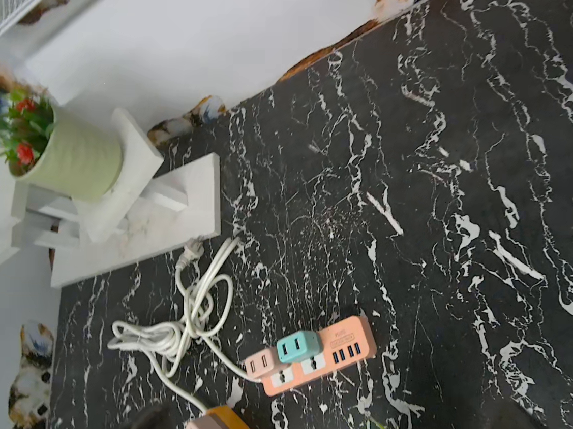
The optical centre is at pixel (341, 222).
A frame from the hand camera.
In the camera's frame, with x right, y down, z forward, what is the (x, y, z) position of the pink power strip in centimeters?
=> (1.5, 13.2, 43.4)
Express the teal plug's location in a fingertip-centered frame whose axes match the camera (x right, y down, z forward). Units: centimeters.
=> (-4.3, 8.3, 31.5)
